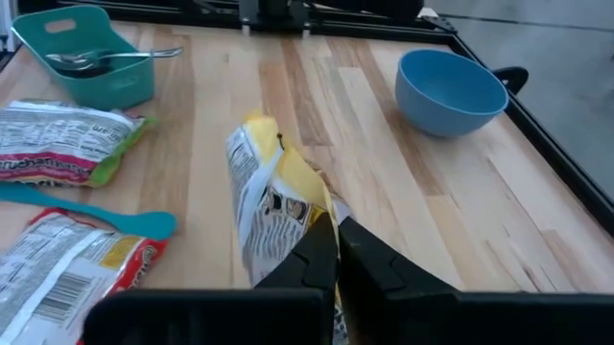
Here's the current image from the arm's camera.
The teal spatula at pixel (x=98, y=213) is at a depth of 28.2 centimeters.
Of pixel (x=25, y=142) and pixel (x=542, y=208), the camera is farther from pixel (x=542, y=208).
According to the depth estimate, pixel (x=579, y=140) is 213.2 centimeters from the camera.
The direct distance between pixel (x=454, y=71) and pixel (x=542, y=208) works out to 22.7 centimeters.
